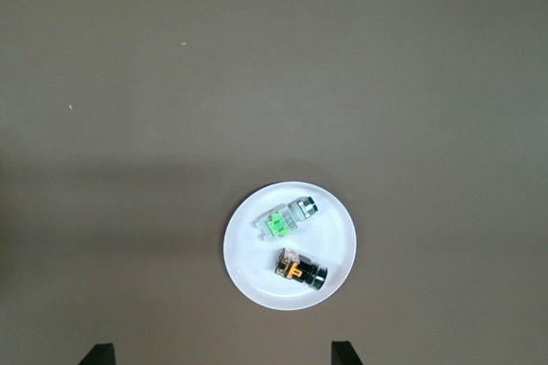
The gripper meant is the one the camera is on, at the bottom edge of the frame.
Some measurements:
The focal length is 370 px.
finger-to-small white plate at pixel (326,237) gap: 37.3 cm.
